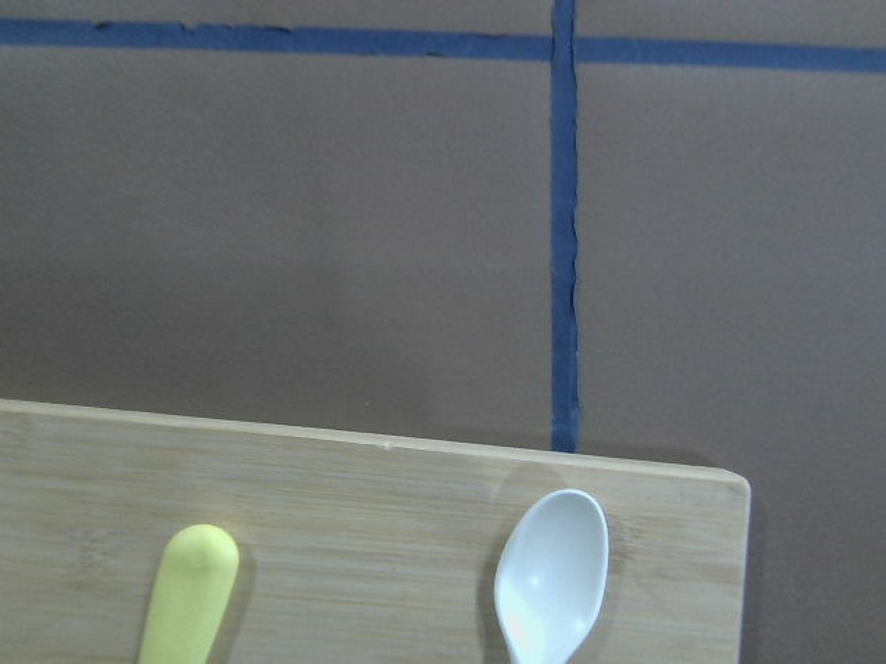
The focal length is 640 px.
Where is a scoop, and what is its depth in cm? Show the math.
Pixel: (555, 556)
Edges: (498, 573), (605, 579)
Size in the image = √((605 − 498)² + (579 − 573)²) = 107 px
Real size ≈ 3.3 cm
Depth = focal length × real size / size in the image = 640 × 3.3 / 107 = 19.7 cm
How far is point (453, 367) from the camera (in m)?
0.22
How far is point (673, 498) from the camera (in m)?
0.21
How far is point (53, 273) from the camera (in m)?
0.22
